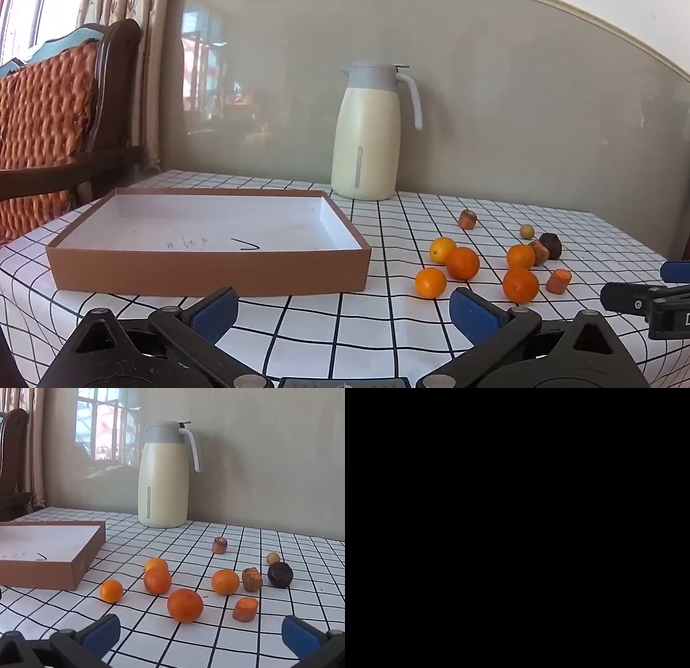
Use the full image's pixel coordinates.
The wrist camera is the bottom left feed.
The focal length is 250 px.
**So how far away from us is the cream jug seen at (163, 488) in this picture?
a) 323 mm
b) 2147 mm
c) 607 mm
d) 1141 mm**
c

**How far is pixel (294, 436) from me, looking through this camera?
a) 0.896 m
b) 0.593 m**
b

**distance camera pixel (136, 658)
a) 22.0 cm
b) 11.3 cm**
a

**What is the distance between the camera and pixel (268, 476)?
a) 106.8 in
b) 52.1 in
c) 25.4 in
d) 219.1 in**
c

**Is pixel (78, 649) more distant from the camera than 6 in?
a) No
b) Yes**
a

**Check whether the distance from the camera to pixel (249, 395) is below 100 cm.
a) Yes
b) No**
a

